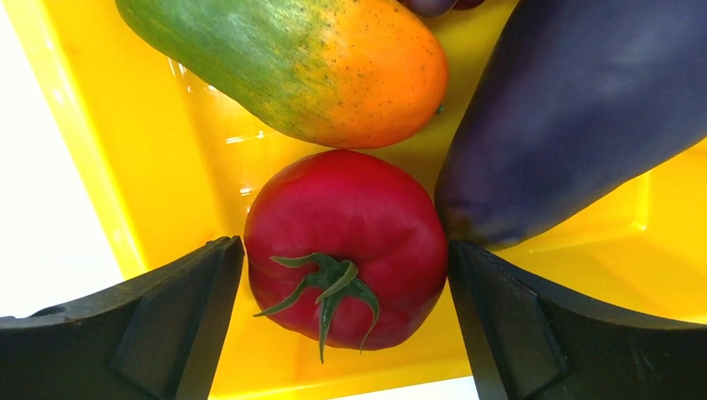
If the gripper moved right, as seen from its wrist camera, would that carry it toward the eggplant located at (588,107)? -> yes
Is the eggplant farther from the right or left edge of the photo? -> left
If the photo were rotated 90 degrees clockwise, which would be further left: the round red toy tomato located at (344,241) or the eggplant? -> the round red toy tomato
